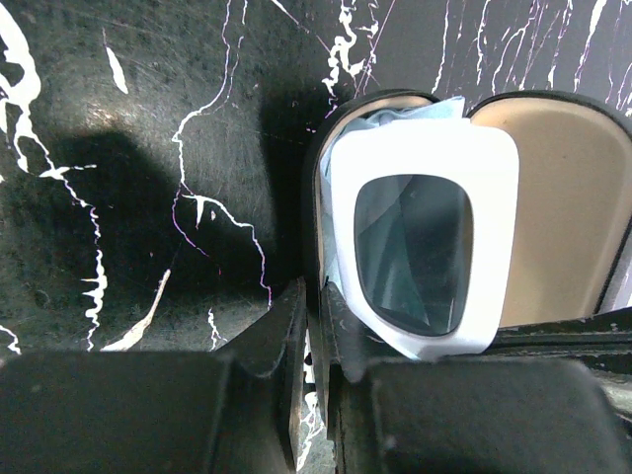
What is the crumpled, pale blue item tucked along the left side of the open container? A piece of cloth
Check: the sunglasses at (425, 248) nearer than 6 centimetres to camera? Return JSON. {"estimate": false}
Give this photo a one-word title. Eyewear
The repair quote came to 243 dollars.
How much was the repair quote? The repair quote was 243 dollars.
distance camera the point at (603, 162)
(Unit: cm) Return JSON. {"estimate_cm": 12.5}
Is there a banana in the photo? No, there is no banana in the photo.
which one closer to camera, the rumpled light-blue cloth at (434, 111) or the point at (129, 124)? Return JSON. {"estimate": "point at (129, 124)"}
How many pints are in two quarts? Four pints
